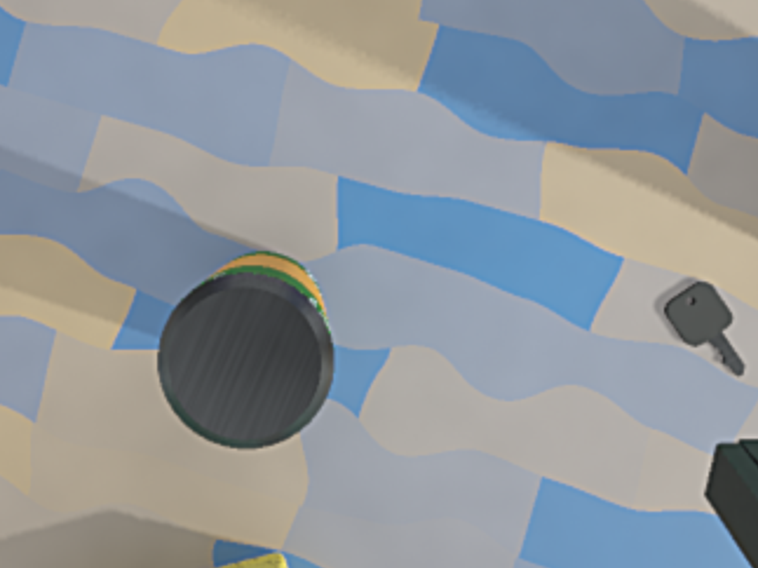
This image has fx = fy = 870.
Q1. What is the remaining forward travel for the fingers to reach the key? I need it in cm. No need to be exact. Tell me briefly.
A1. Estimated 27 centimetres.

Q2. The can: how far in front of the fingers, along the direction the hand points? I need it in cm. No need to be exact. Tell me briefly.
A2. 16 centimetres more.

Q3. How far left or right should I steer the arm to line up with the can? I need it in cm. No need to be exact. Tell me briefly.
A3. Something like 1 centimetre to the left.

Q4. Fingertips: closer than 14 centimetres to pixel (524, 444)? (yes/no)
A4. No

